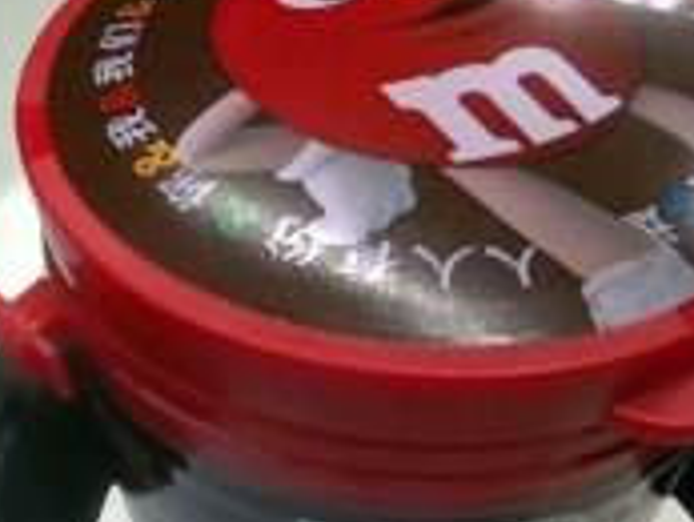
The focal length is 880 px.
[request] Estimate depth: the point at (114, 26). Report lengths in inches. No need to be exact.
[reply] Its depth is about 3 in.
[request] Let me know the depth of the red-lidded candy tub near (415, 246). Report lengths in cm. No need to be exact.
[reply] That's 6 cm.
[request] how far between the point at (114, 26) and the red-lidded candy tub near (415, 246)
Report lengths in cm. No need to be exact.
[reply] They're about 4 cm apart.
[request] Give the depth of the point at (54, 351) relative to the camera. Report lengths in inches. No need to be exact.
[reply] Roughly 3 in.
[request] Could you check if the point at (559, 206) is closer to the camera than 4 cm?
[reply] No
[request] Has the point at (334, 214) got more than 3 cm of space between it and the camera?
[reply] Yes
